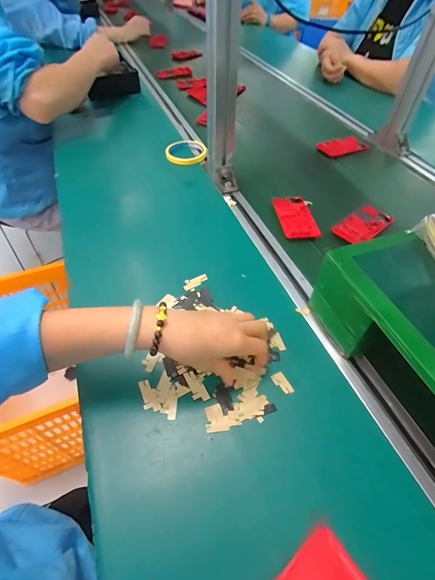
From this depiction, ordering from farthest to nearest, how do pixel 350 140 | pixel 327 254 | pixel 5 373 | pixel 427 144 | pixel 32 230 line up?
1. pixel 32 230
2. pixel 427 144
3. pixel 350 140
4. pixel 327 254
5. pixel 5 373

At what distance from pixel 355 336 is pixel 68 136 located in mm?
766

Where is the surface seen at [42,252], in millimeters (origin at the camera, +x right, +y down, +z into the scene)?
(-617, -134, 1101)

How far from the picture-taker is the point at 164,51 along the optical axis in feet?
4.411

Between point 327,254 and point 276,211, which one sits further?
point 276,211

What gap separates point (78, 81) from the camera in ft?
2.473

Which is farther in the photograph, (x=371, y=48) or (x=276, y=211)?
(x=371, y=48)

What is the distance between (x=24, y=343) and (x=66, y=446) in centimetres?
71.0

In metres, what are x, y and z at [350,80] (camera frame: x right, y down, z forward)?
(0.436, -0.688, 1.020)

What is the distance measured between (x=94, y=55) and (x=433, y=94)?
1.000m

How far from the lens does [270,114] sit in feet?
4.570

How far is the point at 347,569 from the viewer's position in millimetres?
263

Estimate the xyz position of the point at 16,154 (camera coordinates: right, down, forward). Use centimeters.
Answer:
(-53.3, -36.0, 82.7)

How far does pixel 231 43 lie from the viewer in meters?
0.463

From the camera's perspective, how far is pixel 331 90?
1042 mm

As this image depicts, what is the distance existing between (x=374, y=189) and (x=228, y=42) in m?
0.506

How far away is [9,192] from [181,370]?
80.5cm

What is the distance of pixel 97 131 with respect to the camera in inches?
30.75

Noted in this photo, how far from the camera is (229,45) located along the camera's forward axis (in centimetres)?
46.1

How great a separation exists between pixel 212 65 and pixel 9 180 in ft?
2.136

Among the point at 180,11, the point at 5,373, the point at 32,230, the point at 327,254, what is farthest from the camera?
the point at 180,11

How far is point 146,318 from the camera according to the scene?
0.300m
